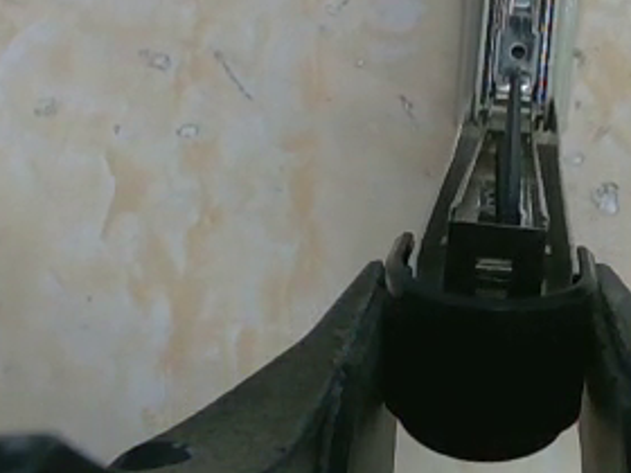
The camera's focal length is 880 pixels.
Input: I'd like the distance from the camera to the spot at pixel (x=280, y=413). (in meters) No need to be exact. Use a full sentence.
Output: The z-distance from the camera to the spot at pixel (x=280, y=413) is 0.09 m.
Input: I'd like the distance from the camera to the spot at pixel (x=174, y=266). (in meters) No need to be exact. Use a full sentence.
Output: The z-distance from the camera to the spot at pixel (x=174, y=266) is 0.28 m.
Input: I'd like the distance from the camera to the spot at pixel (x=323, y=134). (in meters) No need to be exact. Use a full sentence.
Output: The z-distance from the camera to the spot at pixel (x=323, y=134) is 0.27 m.
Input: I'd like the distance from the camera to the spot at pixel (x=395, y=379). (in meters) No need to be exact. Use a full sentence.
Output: The z-distance from the camera to the spot at pixel (x=395, y=379) is 0.12 m.
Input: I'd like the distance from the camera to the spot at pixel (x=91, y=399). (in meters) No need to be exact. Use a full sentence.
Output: The z-distance from the camera to the spot at pixel (x=91, y=399) is 0.29 m.
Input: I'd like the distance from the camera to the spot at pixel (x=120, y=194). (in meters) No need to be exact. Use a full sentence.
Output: The z-distance from the camera to the spot at pixel (x=120, y=194) is 0.29 m.
